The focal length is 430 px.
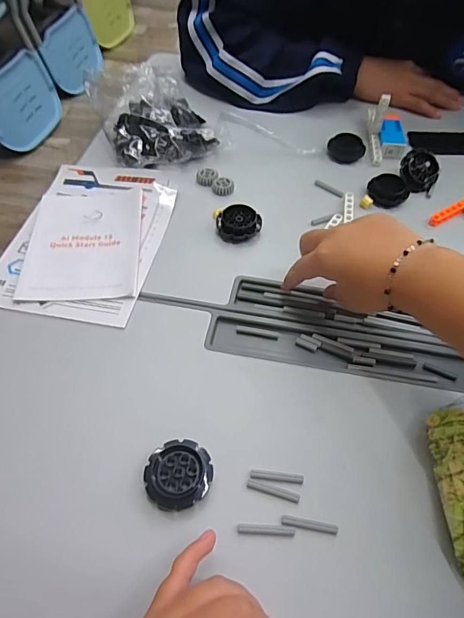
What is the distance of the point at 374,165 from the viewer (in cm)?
53.9

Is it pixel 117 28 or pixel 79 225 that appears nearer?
pixel 79 225

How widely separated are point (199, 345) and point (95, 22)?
6.204 feet

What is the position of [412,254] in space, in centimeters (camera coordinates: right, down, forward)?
(12.8, -3.8, 29.8)

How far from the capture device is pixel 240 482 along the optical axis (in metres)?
0.312

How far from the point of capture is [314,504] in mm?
302

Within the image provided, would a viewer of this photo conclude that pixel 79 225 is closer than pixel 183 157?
Yes

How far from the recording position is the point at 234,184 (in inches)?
19.97

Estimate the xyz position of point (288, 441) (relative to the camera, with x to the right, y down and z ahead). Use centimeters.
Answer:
(4.5, 10.5, 33.0)

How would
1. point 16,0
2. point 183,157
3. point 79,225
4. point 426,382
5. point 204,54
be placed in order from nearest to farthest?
point 426,382 → point 79,225 → point 183,157 → point 204,54 → point 16,0

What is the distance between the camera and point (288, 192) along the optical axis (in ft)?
1.669

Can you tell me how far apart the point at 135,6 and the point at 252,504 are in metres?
2.362

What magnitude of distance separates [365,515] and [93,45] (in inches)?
76.81

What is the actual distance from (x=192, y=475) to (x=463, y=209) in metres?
0.421

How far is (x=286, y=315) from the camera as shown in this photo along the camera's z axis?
404 mm

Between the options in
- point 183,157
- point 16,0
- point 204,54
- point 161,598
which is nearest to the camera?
point 161,598

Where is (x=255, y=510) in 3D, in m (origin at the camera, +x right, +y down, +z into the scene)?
(0.017, 0.146, 0.301)

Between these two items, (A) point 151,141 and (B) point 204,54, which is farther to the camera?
(B) point 204,54

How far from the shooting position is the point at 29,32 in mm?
1450

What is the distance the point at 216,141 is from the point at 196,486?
1.358 feet

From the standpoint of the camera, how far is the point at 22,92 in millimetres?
1432

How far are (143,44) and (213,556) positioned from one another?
85.73 inches

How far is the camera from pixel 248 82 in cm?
60.7
